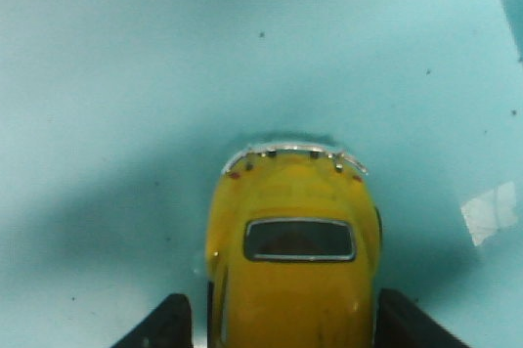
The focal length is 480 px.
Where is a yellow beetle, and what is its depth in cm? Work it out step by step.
Location: (293, 246)
Edge pixels: (210, 304), (372, 307)
Size in the image = sqrt((372 - 210)^2 + (307 - 304)^2) = 162 px
Actual size: about 3.8 cm
Distance from the camera = focal length * actual size / size in the image = 480 * 3.8 / 162 = 11.3 cm
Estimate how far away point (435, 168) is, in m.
0.14
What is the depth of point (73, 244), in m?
0.14
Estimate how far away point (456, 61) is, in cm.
14.0
